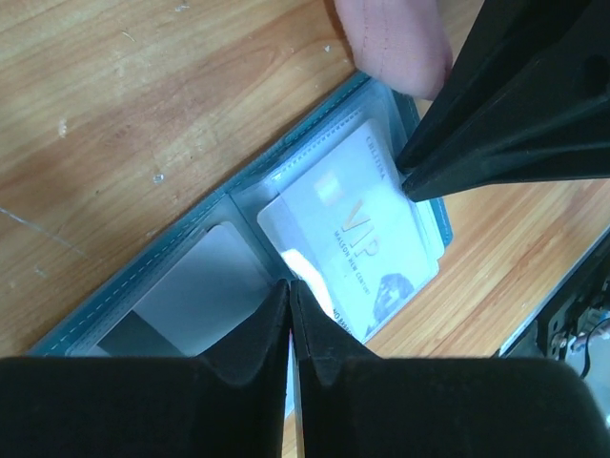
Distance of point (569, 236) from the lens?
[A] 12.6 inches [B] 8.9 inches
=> [A] 12.6 inches
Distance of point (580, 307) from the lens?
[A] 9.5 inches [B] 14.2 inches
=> [B] 14.2 inches
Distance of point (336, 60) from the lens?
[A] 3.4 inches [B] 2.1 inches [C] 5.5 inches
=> [C] 5.5 inches
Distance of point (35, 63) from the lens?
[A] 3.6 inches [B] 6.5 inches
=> [A] 3.6 inches
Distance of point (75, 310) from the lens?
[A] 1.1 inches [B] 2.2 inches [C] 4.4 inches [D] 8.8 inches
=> [C] 4.4 inches
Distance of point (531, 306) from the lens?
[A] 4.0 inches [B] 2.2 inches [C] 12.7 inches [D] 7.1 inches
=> [C] 12.7 inches
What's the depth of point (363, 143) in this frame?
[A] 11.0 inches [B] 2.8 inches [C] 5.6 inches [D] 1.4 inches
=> [C] 5.6 inches
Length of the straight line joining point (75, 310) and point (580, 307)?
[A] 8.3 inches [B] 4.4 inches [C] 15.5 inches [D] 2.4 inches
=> [C] 15.5 inches
